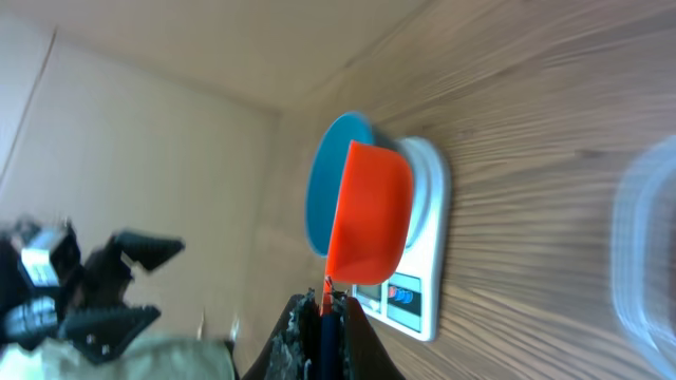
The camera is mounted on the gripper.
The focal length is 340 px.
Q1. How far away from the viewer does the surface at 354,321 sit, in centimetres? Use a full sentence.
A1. Seen from the camera, the surface at 354,321 lies at a depth of 7.5 cm.

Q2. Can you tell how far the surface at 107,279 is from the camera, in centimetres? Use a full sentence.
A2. The estimated depth of the surface at 107,279 from the camera is 38.1 cm.

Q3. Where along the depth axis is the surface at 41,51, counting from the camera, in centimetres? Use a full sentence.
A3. The z-distance from the camera to the surface at 41,51 is 83.3 cm.

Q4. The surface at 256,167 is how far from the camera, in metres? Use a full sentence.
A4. The z-distance from the camera to the surface at 256,167 is 1.114 m.

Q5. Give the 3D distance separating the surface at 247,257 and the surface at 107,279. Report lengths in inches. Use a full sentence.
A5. The Euclidean distance from the surface at 247,257 to the surface at 107,279 measures 29.3 in.

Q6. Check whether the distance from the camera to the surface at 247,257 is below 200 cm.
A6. yes

